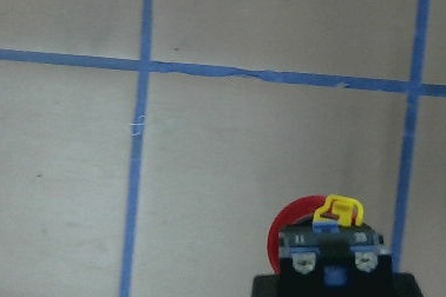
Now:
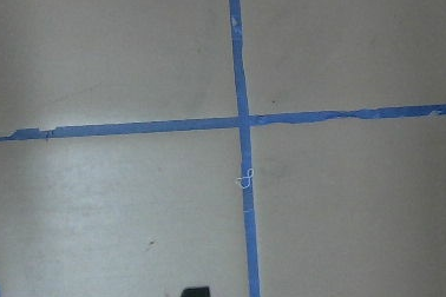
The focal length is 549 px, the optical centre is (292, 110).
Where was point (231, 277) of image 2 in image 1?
[109, 224]
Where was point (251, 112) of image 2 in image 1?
[153, 57]
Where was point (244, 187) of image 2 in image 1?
[135, 134]
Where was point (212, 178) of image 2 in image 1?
[105, 119]
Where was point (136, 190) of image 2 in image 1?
[31, 119]
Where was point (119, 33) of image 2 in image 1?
out of view
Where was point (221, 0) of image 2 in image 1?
out of view
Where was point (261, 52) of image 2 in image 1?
out of view
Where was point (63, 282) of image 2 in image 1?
out of view
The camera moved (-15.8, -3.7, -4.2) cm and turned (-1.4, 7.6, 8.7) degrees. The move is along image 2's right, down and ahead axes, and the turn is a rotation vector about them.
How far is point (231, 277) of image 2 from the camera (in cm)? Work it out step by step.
In image 1: (109, 224)
Lens distortion: small
With the camera's turn undone = (109, 224) rotated by (1.4, -7.6, -8.7) degrees = (45, 249)
Disparity in x = 45 - 231 = -186 px
Pixels from centre = 45 - 292 = -247 px
Depth = (focal length × move right - pixels from centre × move ahead) / disparity = (549 × (-15.8) - (-247) × (-4.2)) / (-186) = (-8674.2 - 1037.4) / (-186) = -9711.6 / (-186) = 52.2 cm
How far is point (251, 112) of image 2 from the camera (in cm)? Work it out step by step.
In image 1: (153, 57)
Lens distortion: small
With the camera's turn undone = (153, 57) rotated by (1.4, -7.6, -8.7) degrees = (64, 69)
Disparity in x = 64 - 251 = -187 px
Pixels from centre = 64 - 292 = -228 px
Depth = (focal length × move right - pixels from centre × move ahead) / disparity = (549 × (-15.8) - (-228) × (-4.2)) / (-187) = (-8674.2 - 957.6) / (-187) = -9631.8 / (-187) = 51.5 cm
